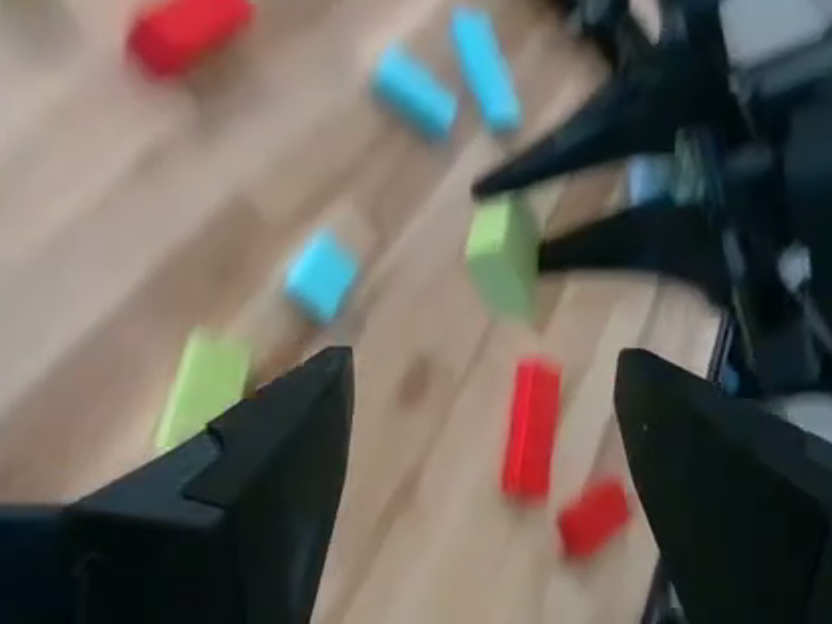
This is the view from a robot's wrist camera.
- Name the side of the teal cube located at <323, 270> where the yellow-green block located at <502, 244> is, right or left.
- Right.
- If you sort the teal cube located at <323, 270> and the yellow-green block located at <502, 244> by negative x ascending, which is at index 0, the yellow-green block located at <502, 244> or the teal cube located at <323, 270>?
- The yellow-green block.
